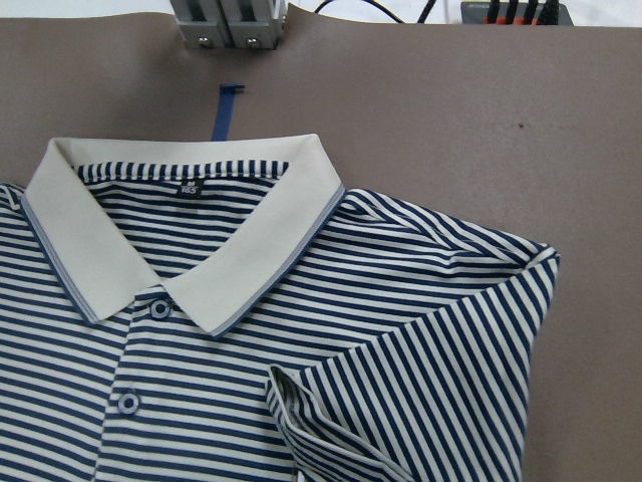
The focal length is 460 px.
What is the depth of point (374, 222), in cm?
26.7
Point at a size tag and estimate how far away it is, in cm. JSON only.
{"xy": [191, 188], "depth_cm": 27.1}
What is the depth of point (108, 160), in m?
0.280
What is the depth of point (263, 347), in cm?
24.7
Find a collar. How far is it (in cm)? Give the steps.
Pixel: (101, 271)
Endpoints: (39, 238), (312, 234)
Apparent size = sqrt((312 - 39)^2 + (238 - 234)^2) = 273 px
Physical size ≈ 15.9 cm
Distance from the camera = focal length * physical size / apparent size = 460 * 15.9 / 273 = 26.8 cm
